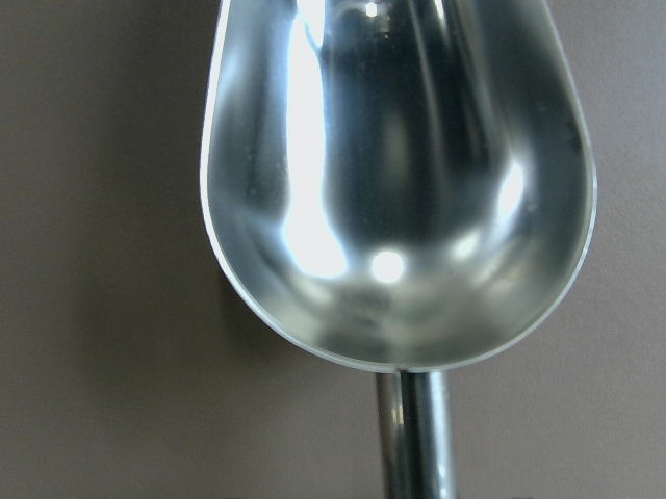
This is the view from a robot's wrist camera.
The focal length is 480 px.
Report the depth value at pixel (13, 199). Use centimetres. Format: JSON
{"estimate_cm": 15.3}
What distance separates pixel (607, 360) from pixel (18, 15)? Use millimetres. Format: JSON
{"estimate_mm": 225}
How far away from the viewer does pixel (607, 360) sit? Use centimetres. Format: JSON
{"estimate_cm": 16.7}
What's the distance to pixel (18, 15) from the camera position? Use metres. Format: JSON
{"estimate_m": 0.149}
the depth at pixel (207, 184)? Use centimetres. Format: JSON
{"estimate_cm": 11.4}
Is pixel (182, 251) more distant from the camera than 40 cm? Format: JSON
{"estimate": false}
